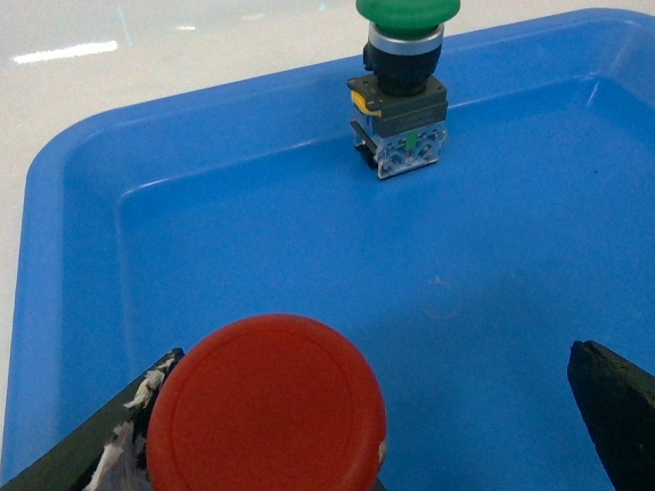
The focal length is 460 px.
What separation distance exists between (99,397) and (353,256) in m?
0.10

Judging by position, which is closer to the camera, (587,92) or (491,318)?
(491,318)

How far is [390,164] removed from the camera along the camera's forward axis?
20.6cm

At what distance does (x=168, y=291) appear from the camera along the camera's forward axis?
0.18 metres

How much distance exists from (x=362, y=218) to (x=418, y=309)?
0.05 meters

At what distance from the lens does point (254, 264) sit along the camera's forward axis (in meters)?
0.18

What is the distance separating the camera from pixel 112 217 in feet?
0.66

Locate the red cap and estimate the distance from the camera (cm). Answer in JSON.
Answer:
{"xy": [267, 423], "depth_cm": 6.9}

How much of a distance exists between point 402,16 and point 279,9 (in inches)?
8.58

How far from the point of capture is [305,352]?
0.08 meters

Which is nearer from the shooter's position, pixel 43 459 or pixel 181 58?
pixel 43 459

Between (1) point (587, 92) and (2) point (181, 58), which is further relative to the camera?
(2) point (181, 58)

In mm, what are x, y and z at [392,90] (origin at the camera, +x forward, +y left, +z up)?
(184, -26, 62)

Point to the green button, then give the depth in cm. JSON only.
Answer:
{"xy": [407, 67], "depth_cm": 17.4}

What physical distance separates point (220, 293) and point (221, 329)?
0.324 feet

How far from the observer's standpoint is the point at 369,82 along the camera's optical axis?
191mm

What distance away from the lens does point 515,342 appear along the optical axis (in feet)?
0.51

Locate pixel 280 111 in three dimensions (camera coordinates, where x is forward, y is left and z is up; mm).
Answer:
(217, 22, 64)

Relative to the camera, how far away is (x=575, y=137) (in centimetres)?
23.1
